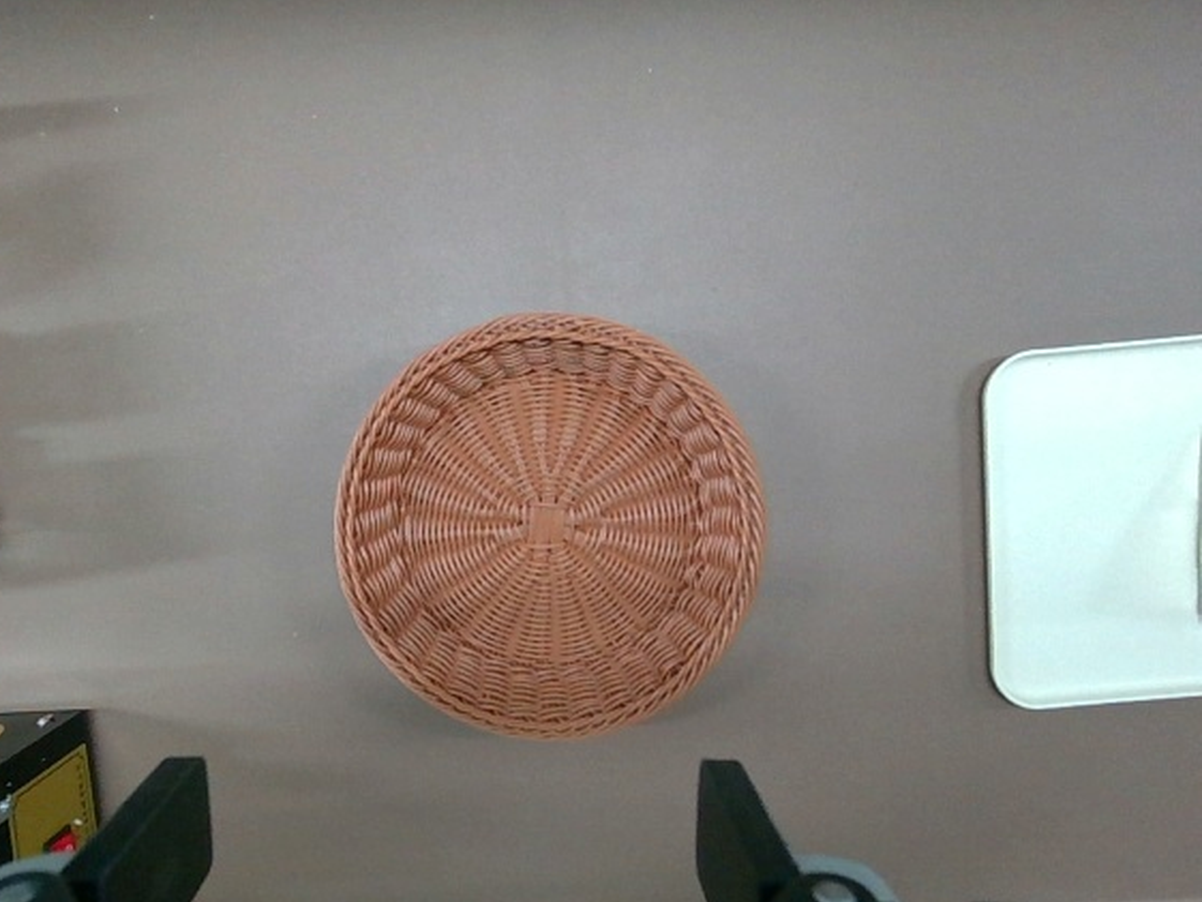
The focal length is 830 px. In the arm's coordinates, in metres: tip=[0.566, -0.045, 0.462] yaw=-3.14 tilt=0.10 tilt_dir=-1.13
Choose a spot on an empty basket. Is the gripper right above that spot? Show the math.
Empty basket: at (549, 521)
Where the gripper would land: (528, 530)
Gap right in the picture ≈ 0.015 m
Gap up in the picture ≈ 0.006 m
Picture right, in the arm's axes = (cos(yaw), sin(yaw)) = (cos(-3.14), sin(-3.14)) = (-1.000, -0.002)
Picture up, in the arm's axes = (-sin(yaw), cos(yaw)) = (0.002, -1.000)
Move = gap right * picture right + gap up * picture up = 0.015 * (-1.000, -0.002) + 0.006 * (0.002, -1.000) = (-0.015, -0.006) m
Target = tip + move = (0.566, -0.045) + (-0.015, -0.006) = (0.551, -0.051) m
Distance to move = sqrt((-0.015)^2 + (-0.006)^2) = 0.016 m
Lined up (within 0.02 m)? 0.016 < 0.02, so yes
